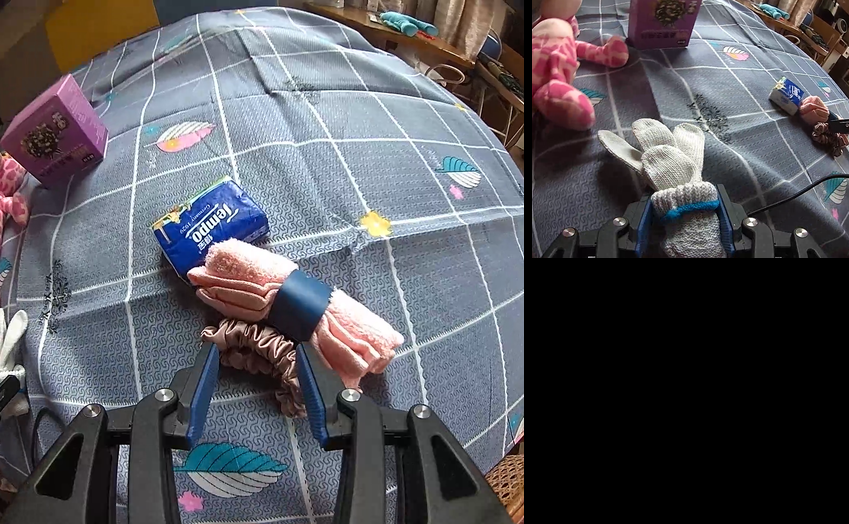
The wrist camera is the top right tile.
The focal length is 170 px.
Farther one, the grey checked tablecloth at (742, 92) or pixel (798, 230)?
grey checked tablecloth at (742, 92)
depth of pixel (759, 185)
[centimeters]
14
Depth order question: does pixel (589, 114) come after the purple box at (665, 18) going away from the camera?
nope
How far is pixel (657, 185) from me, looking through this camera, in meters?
0.10
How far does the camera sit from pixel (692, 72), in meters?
0.25
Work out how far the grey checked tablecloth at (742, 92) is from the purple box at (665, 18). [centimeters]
16
